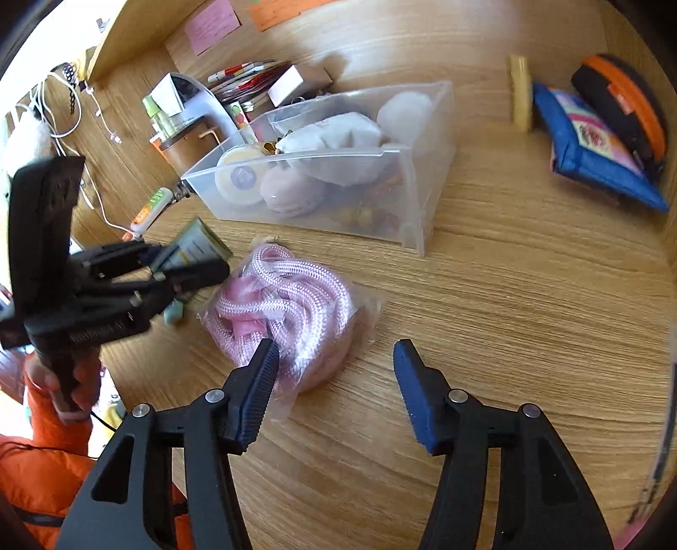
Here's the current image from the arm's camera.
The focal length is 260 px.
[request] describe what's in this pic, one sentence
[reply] Black gripper jaws are open over a wooden surface near a pink woven cord in a clear bag, with a clear plastic bin of items behind it and another handheld gripper at the left.
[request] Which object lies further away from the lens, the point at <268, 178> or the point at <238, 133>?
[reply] the point at <238, 133>
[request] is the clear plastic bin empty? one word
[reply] No
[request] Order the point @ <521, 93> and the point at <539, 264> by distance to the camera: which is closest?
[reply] the point at <539, 264>
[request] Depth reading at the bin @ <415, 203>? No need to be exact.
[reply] 133 millimeters
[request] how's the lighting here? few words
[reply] Bright, with blown-out areas at left
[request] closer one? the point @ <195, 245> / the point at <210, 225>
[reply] the point @ <195, 245>
